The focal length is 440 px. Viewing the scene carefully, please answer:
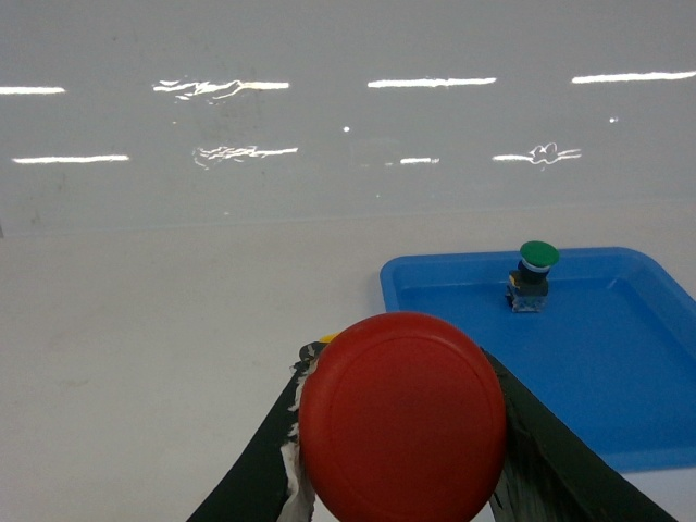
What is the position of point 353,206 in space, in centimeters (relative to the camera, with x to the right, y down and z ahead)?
(-0.5, -9.8, 64.2)

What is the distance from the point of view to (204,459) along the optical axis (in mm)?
364

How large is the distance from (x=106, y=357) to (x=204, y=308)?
10.8 cm

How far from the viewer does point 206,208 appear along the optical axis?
24.44 inches

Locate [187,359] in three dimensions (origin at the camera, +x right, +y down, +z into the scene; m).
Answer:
(-0.171, 0.087, 0.441)

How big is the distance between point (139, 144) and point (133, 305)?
226 mm

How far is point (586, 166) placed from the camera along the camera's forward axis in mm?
669

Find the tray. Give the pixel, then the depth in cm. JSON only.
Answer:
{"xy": [397, 285], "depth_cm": 50.3}

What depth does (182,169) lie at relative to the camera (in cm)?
59.9

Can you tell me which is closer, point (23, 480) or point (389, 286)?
point (23, 480)

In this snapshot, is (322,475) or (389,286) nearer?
(322,475)

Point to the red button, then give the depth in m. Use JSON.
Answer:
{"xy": [402, 430], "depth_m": 0.073}

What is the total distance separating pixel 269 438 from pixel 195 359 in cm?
40.5

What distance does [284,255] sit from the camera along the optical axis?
57.0cm

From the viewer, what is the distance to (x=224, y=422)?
38.9 cm

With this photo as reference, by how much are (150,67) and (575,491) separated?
0.639m

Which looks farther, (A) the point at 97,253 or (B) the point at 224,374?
(A) the point at 97,253

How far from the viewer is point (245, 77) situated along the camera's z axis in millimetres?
566

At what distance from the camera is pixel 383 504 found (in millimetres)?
70
